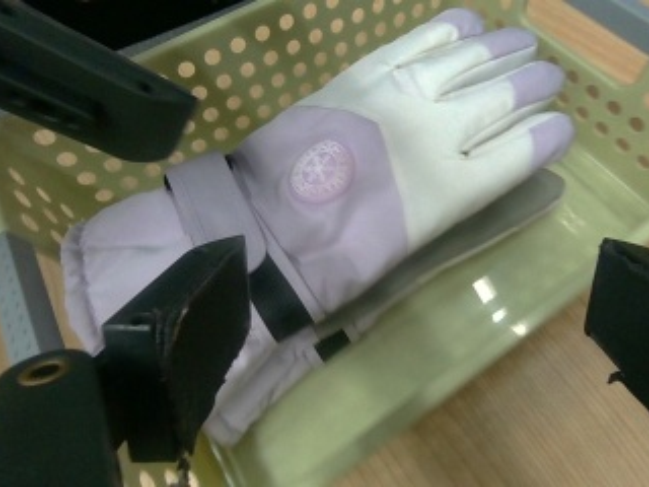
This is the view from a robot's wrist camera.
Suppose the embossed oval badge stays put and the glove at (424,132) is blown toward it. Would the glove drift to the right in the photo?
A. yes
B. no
B. no
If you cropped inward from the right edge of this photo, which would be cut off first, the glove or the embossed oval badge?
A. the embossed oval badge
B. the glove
B. the glove
